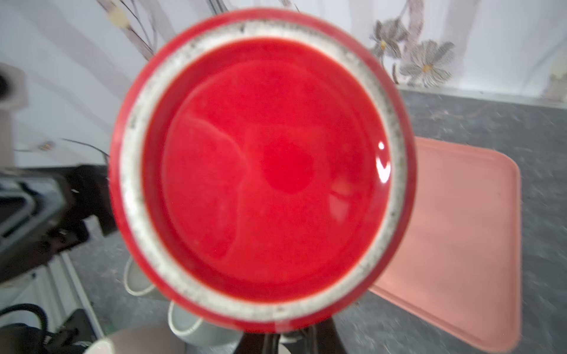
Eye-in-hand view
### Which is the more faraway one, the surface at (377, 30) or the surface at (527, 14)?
surface at (377, 30)

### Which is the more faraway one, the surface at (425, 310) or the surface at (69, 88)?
surface at (69, 88)

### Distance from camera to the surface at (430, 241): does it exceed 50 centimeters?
no

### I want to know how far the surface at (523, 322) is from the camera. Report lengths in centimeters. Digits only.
22.6

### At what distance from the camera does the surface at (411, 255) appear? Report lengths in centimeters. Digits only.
28.8

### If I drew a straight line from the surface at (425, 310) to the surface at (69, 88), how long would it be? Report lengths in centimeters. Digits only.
76.9

